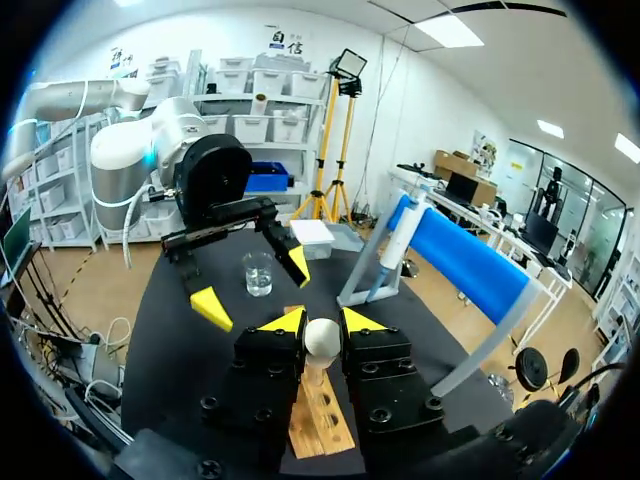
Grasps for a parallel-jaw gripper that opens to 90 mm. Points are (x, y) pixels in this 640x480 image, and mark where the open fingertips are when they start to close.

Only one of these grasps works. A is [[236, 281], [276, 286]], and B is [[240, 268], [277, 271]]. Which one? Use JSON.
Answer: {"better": "B", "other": "slips"}

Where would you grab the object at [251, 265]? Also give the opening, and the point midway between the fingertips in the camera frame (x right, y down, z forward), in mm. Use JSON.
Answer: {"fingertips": [[239, 271], [277, 269]], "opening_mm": 84, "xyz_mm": [-146, 82, 449]}

